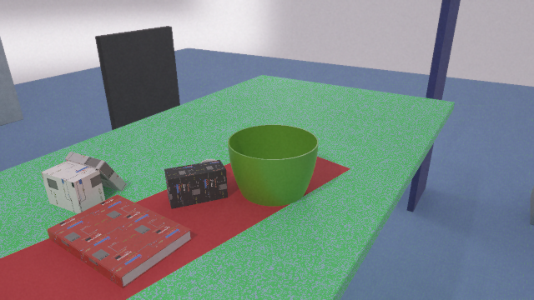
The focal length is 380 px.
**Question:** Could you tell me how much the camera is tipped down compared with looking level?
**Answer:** 24 degrees

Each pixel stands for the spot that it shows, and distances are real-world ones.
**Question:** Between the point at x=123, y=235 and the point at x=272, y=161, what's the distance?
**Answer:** 27 cm

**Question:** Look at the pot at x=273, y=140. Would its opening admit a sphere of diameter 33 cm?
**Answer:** no

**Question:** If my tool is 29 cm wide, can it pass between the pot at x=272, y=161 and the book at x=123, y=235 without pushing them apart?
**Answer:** no

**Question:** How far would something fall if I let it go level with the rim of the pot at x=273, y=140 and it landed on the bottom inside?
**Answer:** 10 cm

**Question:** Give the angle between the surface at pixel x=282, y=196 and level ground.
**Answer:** 73 degrees

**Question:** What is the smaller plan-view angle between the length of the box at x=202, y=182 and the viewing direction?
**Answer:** 69 degrees

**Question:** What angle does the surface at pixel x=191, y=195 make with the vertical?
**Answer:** 0 degrees

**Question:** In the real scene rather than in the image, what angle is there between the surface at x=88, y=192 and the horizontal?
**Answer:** 90 degrees

